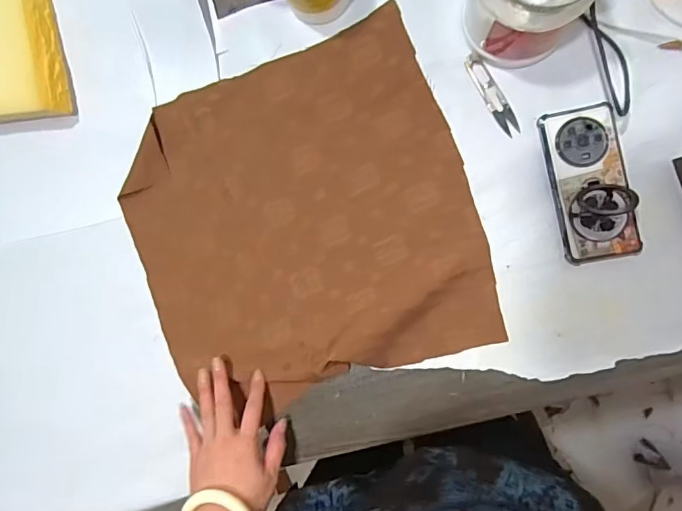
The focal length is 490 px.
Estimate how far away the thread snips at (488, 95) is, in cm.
57.4
